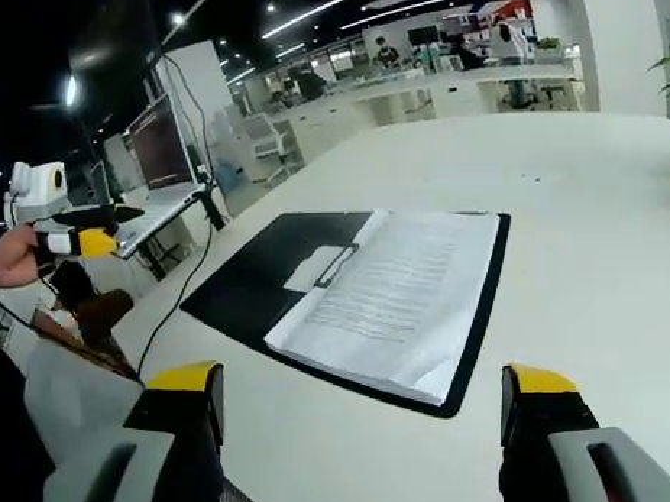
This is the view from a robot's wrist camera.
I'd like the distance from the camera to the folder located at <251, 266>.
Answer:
Along the camera's viewing axis, the folder located at <251, 266> is 53.6 cm out.
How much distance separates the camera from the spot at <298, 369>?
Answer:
The distance from the camera to the spot at <298, 369> comes out to 30.8 cm.
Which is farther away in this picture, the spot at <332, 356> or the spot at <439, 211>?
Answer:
Between the spot at <439, 211> and the spot at <332, 356>, the one that lies farther from the camera is the spot at <439, 211>.
